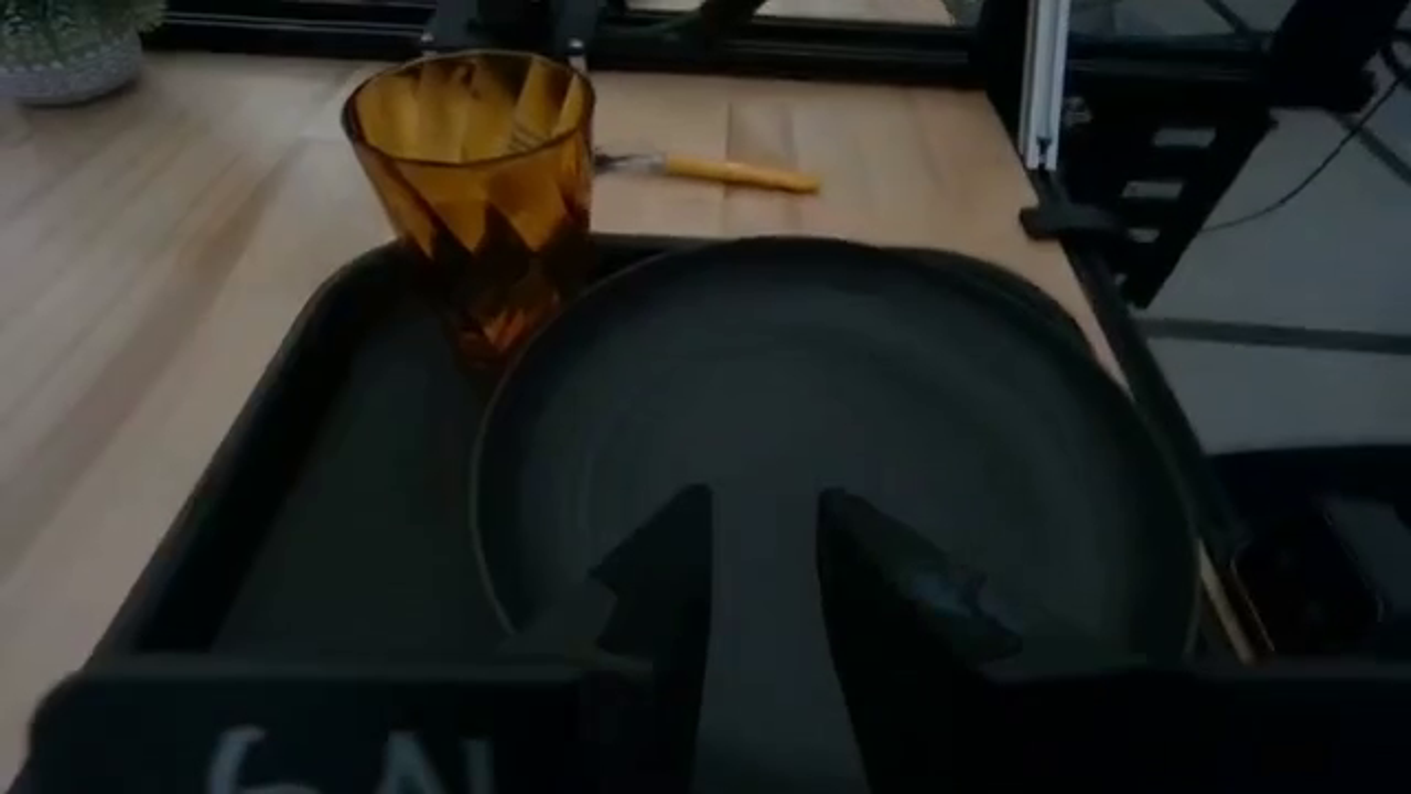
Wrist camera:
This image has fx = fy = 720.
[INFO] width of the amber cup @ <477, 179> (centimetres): 7.7
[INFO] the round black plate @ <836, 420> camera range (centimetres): 30.5
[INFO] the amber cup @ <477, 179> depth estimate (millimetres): 237
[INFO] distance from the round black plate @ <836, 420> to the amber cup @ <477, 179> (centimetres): 16.9
